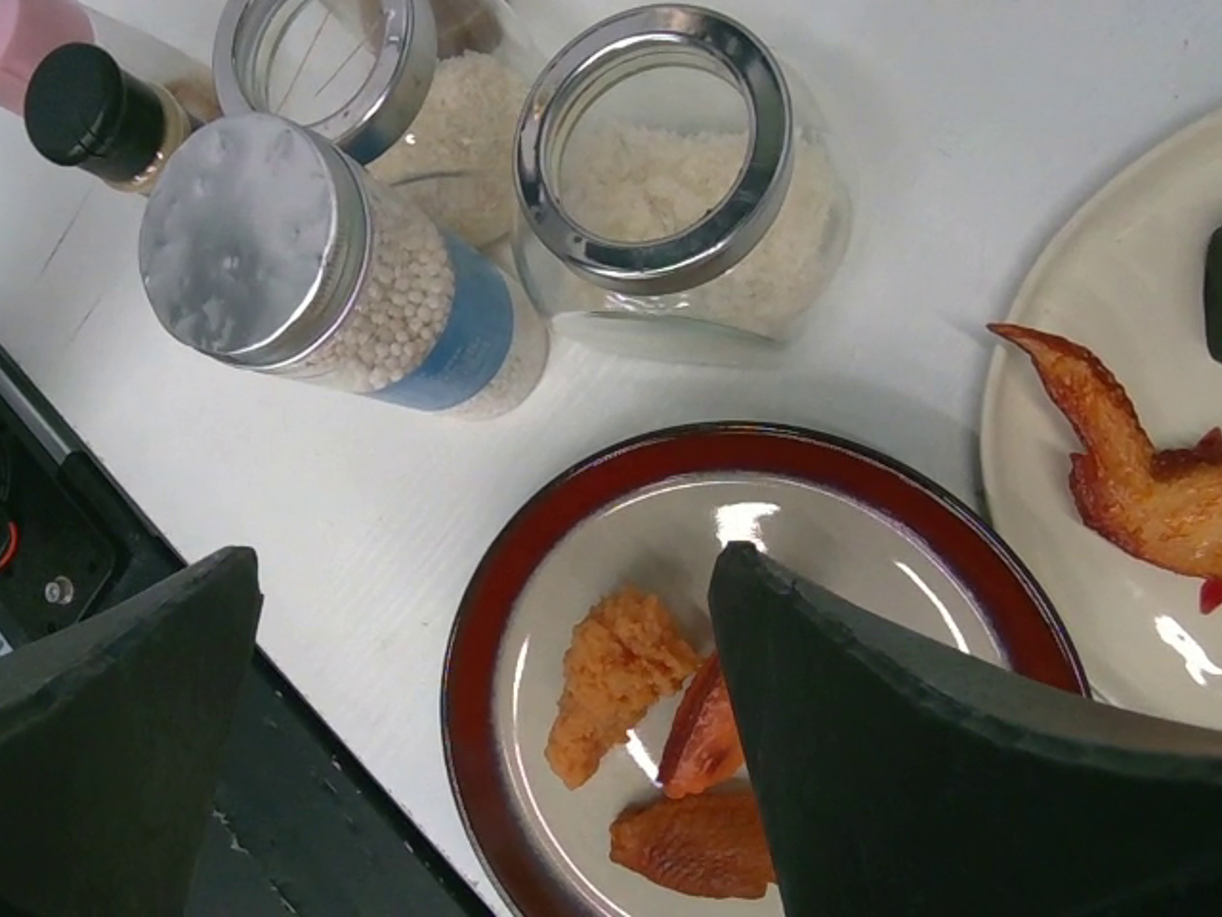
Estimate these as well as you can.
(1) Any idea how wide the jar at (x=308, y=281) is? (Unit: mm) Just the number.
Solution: 53
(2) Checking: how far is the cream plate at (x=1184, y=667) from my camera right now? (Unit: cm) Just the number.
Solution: 23.7
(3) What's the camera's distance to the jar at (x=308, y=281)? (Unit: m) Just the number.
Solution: 0.179
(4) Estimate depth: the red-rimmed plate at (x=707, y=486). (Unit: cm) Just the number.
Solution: 28.3
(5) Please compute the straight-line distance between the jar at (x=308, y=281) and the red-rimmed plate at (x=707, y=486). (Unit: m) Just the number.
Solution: 0.161
